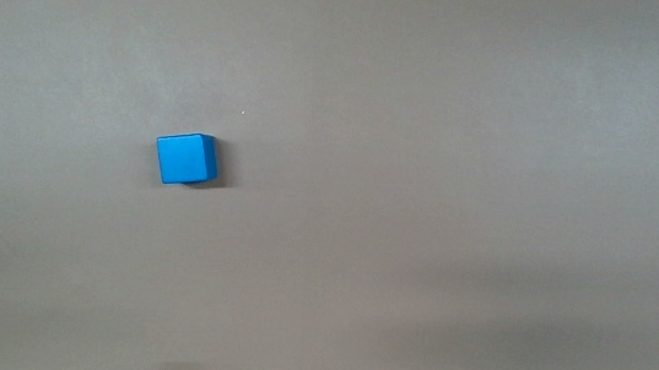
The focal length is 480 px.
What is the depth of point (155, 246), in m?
0.565
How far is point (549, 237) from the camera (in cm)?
55.4
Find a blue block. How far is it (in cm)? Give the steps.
Pixel: (188, 157)
Edges: (159, 161), (214, 156)
Size in the image = √((214 - 159)² + (161 - 156)²) = 55 px
True size ≈ 5.7 cm
Depth = focal length × true size / size in the image = 480 × 5.7 / 55 = 49.7 cm
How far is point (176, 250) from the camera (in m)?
0.566
